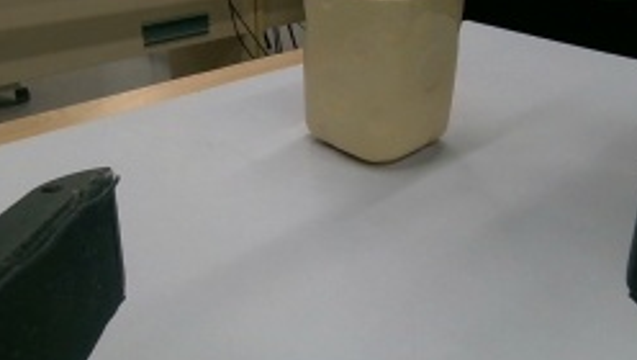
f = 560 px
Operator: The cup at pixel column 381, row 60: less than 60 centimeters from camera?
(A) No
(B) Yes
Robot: (B)
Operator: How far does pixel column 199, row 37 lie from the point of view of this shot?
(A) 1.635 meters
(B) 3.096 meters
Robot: (A)
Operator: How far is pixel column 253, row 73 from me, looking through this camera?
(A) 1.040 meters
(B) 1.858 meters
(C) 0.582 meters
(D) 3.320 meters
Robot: (C)
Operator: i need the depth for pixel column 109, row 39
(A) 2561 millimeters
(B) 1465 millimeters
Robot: (B)
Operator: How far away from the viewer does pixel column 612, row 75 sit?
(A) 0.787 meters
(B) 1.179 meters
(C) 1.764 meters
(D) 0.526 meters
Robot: (D)
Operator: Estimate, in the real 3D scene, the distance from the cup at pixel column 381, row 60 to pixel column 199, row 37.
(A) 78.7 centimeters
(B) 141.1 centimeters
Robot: (B)
